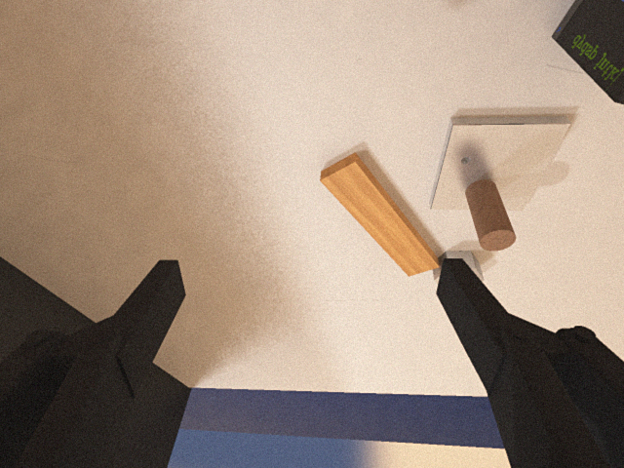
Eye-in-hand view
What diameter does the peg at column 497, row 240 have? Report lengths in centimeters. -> 2.1
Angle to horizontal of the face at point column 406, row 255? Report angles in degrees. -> 0
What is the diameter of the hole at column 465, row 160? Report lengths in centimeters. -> 0.6
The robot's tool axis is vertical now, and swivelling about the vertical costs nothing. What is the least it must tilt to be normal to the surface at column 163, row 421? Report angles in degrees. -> 90
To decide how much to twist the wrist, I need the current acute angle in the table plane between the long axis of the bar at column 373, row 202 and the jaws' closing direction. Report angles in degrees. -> 52
